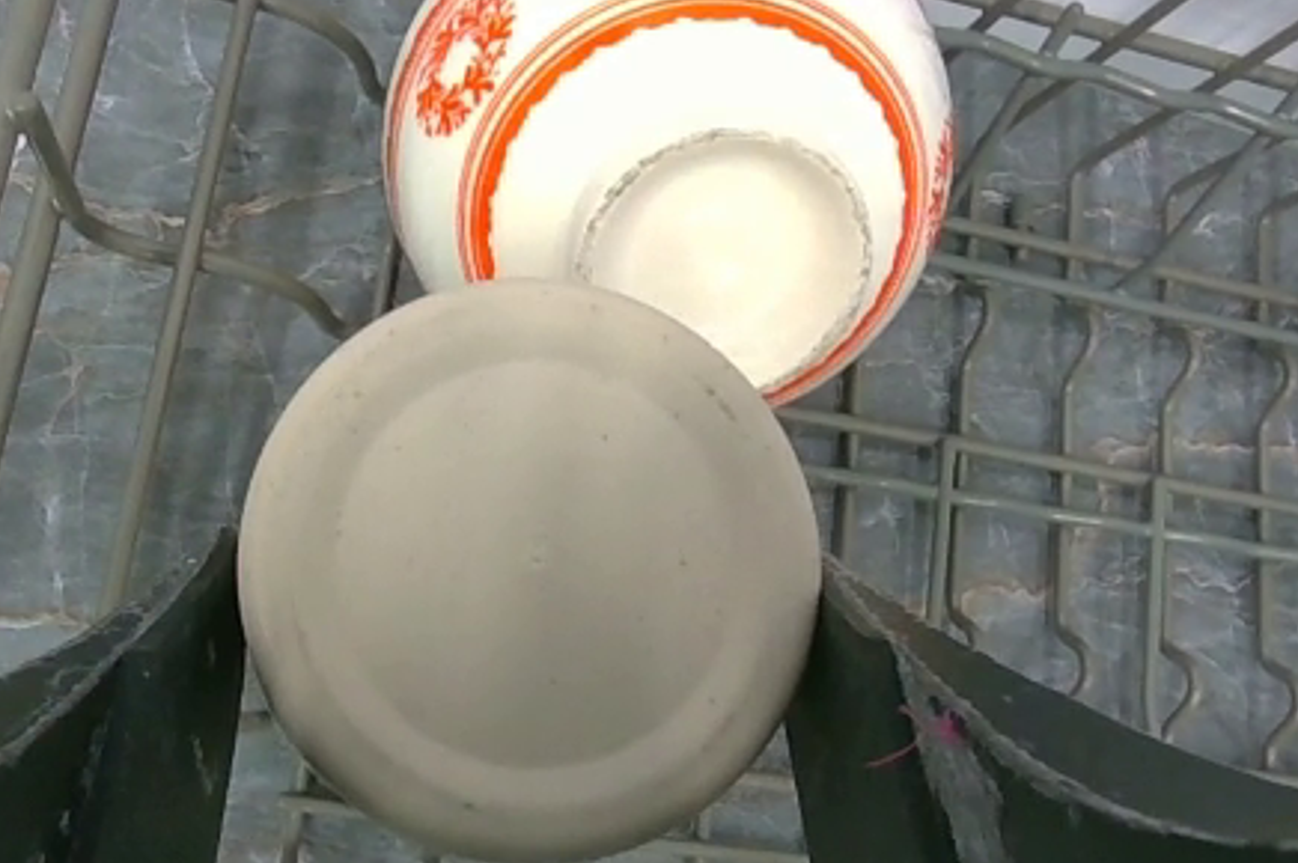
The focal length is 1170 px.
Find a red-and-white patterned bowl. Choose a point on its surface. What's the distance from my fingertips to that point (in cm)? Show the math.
Where the fingertips would meet: pixel (515, 575), depth ≈ 14.9 cm
Red-and-white patterned bowl: pixel (671, 99), depth ≈ 18.3 cm
Ahead = object depth - fingertip depth = 18.3 - 14.9 = 3.4 cm
Right of the fingertips ≈ 2.4 cm
Down from the fingertips ≈ -7.0 cm
Total distance = √(ahead² + right² + down²) = √(3.4² + 2.4² + (-7.0)²) = 8.1 cm
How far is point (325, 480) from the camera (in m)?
0.120
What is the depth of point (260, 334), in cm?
25.8
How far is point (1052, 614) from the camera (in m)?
0.281
